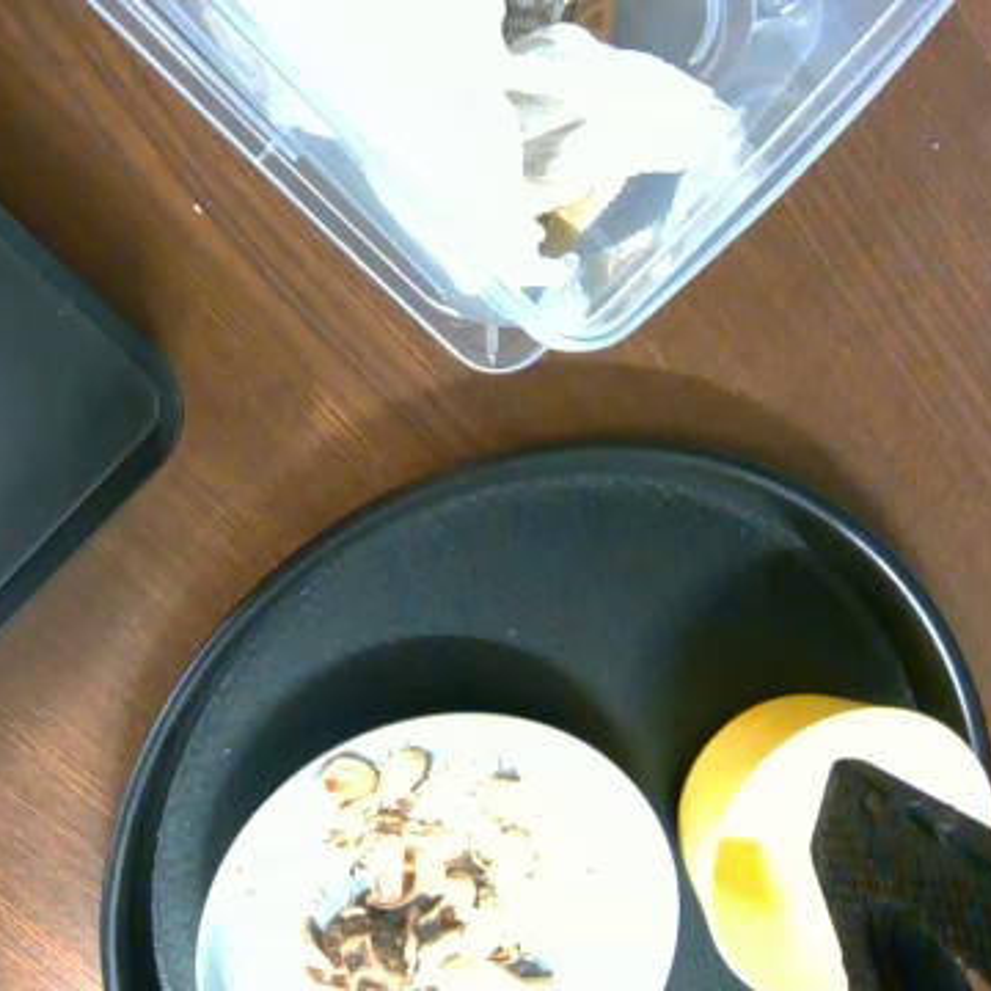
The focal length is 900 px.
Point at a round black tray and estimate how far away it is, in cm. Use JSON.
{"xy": [598, 590], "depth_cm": 34.7}
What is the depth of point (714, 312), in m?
0.34
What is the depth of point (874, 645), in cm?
37.1
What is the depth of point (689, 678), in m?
0.36
